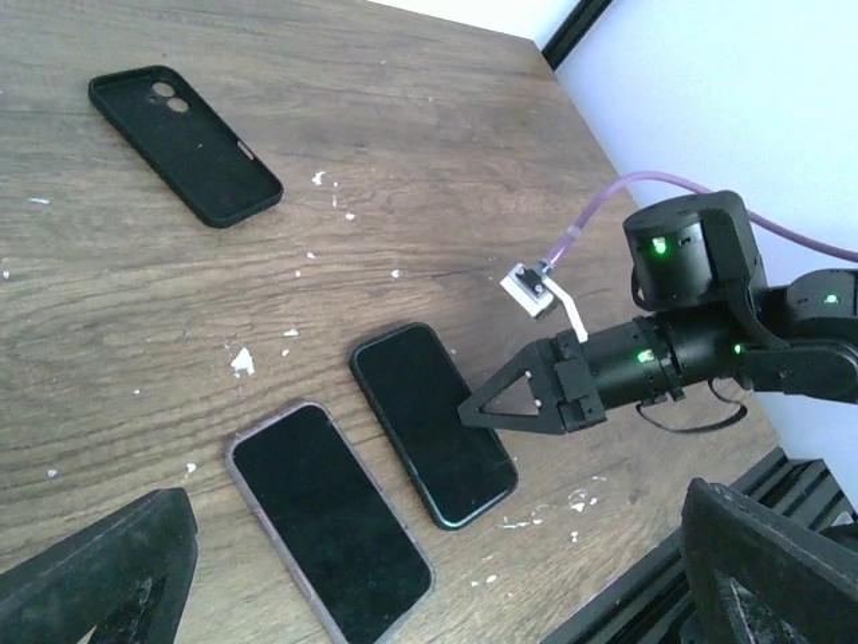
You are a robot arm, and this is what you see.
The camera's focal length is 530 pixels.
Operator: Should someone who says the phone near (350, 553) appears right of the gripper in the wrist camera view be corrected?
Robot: yes
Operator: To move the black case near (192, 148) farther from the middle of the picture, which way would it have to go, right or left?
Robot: left
